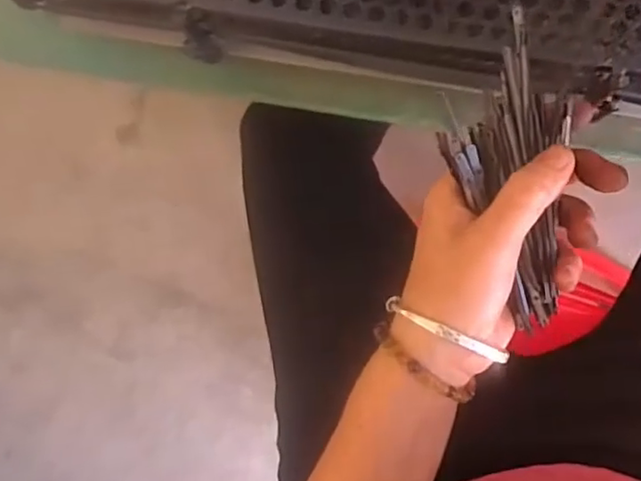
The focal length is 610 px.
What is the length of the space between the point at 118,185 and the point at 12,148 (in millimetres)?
198

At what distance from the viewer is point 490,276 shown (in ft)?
0.857

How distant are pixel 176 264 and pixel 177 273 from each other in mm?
14

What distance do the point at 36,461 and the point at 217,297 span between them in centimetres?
44.4

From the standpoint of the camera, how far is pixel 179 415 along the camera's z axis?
1106 millimetres

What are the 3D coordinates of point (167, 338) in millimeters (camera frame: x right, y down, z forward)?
(-257, 169, 1092)

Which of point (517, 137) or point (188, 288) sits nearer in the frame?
point (517, 137)

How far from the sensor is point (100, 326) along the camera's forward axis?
1097mm

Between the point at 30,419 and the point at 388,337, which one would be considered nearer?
the point at 388,337

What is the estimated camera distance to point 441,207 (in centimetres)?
27.9

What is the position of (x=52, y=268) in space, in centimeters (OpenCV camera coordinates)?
(-48.2, 5.3, 119.8)

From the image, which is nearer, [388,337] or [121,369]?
[388,337]

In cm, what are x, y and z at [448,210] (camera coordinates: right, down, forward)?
(5.9, -1.4, 27.7)

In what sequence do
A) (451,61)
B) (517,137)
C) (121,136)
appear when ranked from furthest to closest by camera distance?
1. (121,136)
2. (451,61)
3. (517,137)

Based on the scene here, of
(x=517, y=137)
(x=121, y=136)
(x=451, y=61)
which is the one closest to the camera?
(x=517, y=137)

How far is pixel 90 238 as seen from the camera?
1.173 metres

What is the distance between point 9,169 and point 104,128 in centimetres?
21.9

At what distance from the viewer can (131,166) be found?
108.8cm

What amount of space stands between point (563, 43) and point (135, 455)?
1.030 m

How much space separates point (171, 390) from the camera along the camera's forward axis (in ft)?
3.587

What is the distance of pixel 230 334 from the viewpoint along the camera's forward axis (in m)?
1.117

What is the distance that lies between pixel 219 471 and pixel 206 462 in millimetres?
29

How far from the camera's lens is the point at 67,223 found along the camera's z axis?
3.876 ft
